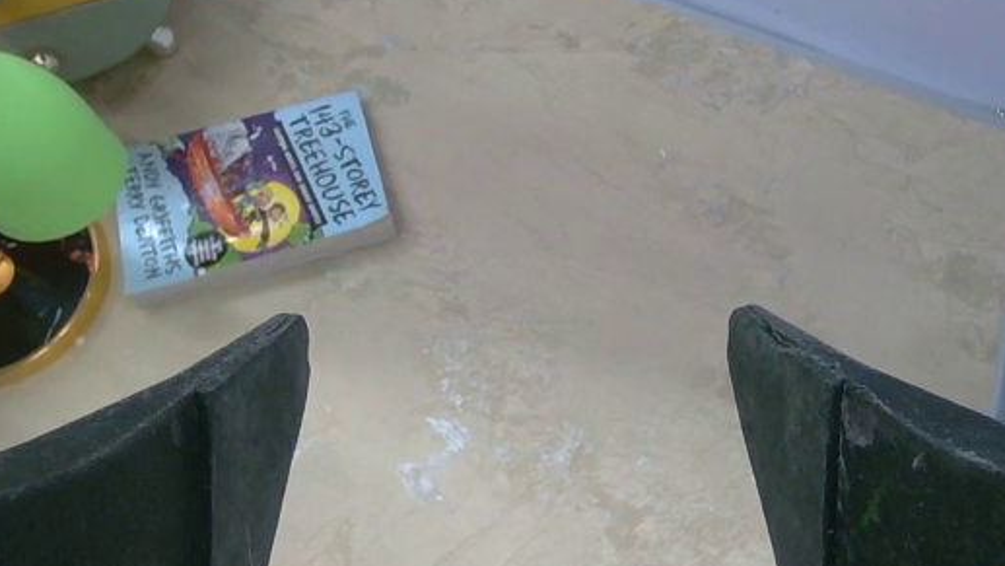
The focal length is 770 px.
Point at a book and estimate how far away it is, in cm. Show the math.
Location: (271, 191)
Edge pixels: (120, 229), (378, 164)
Size in the image = √((378 - 120)² + (229 - 164)²) = 266 px
Actual size ≈ 19.8 cm
Depth = focal length · actual size / size in the image = 770 · 19.8 / 266 = 57.3 cm
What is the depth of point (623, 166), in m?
0.62
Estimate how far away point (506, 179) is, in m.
0.62
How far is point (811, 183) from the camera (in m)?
0.62
